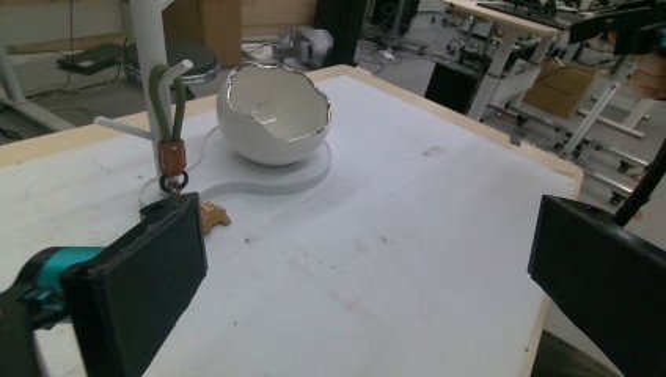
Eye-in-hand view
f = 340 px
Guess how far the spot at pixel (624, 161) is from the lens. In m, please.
About 2.178 meters from the camera.
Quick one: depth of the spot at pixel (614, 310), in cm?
Around 6.7 centimeters.
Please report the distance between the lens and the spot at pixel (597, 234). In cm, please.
Roughly 7.0 centimeters.
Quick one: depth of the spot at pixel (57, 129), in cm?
133.0 centimeters.
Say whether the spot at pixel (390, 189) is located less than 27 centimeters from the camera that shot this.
Nope
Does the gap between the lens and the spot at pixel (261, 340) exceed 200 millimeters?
Yep
